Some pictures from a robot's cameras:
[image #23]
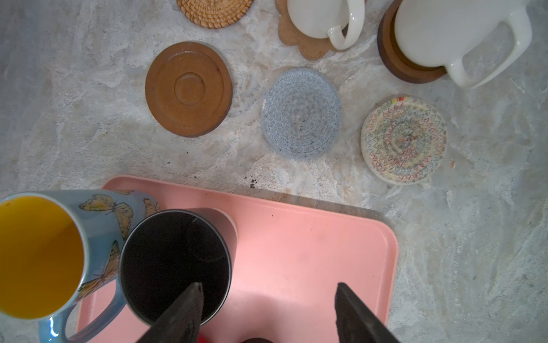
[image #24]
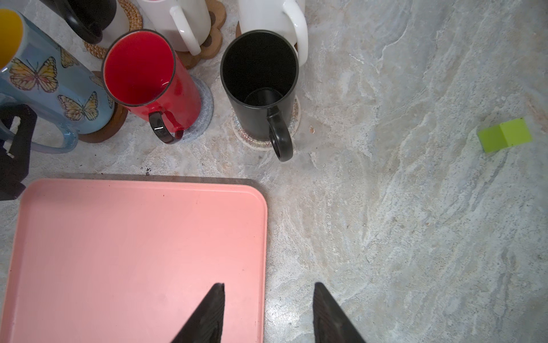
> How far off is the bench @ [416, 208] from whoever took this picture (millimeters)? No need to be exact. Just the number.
268
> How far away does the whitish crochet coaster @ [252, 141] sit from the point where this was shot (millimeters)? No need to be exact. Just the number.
289
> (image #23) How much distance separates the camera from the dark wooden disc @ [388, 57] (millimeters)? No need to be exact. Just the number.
241
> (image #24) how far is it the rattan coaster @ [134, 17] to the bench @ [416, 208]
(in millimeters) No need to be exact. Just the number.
531
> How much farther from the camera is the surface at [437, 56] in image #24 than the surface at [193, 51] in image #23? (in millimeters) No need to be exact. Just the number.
46
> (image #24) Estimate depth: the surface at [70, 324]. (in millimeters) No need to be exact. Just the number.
283
